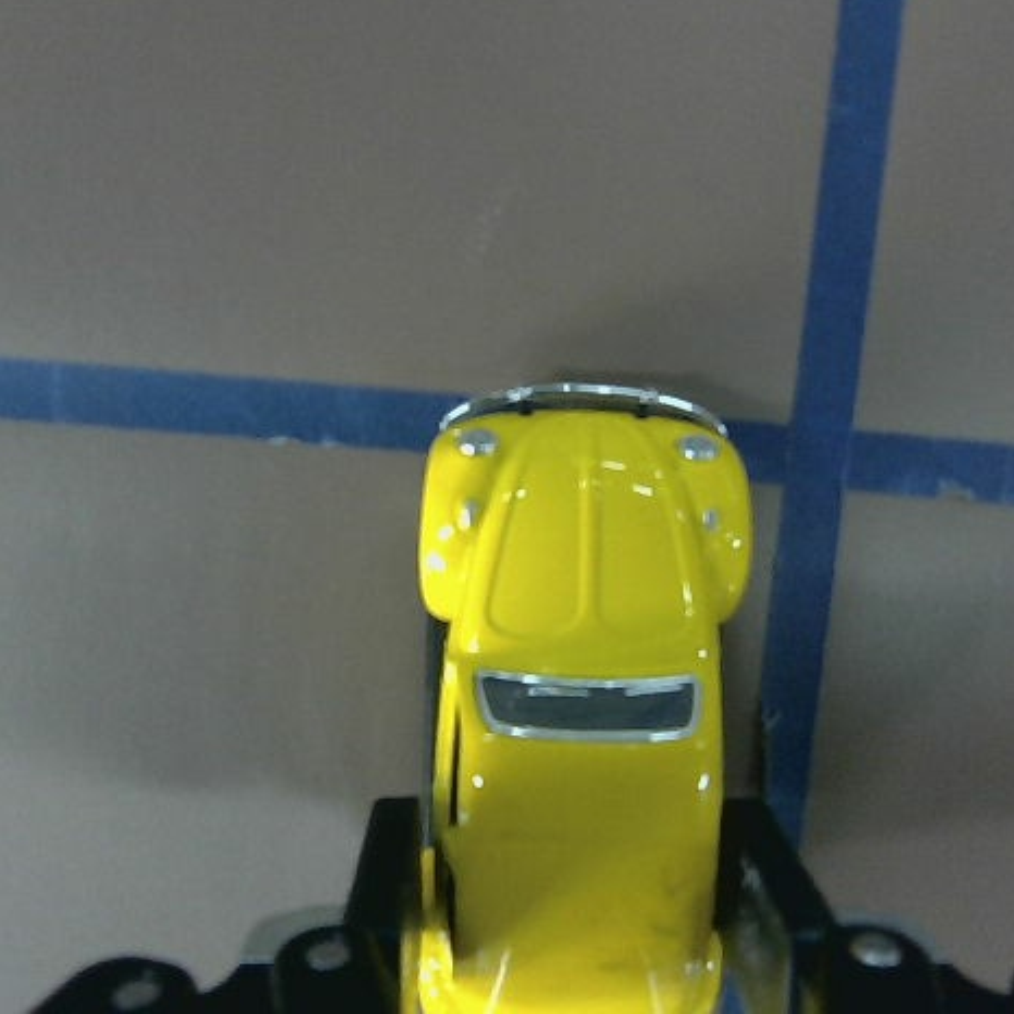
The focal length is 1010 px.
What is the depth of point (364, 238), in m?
0.158
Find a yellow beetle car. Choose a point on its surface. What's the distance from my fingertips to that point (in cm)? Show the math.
Where the fingertips would meet: pixel (566, 856), depth ≈ 16.0 cm
Yellow beetle car: pixel (586, 508), depth ≈ 13.4 cm
Forward = object depth − fingertip depth = 13.4 − 16.0 = -2.6 cm
Right of the fingertips ≈ 0.1 cm
Down from the fingertips ≈ -5.6 cm
Total distance = √(forward² + right² + down²) = √((-2.6)² + 0.1² + (-5.6)²) = 6.2 cm
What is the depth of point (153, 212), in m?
0.157
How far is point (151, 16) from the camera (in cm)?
15.4
